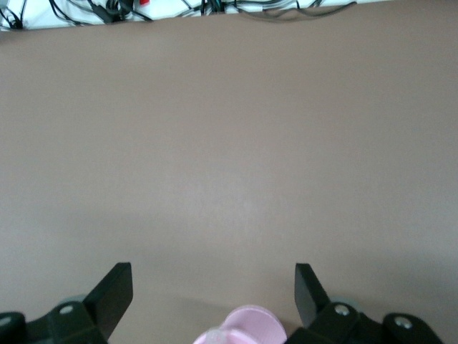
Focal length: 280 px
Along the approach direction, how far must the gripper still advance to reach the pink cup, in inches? 4.2
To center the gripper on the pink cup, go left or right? right
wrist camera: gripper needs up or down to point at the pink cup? down
